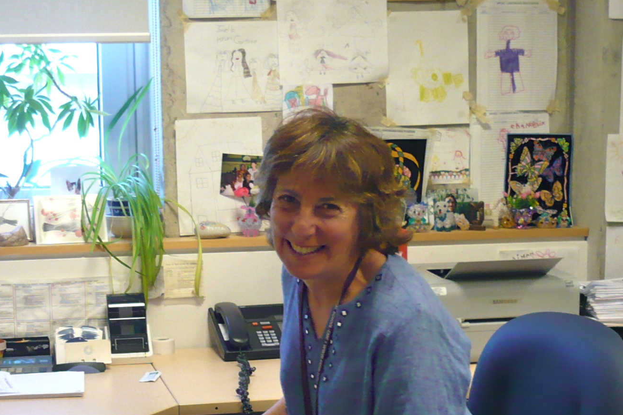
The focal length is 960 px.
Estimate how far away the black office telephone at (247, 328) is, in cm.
264.5
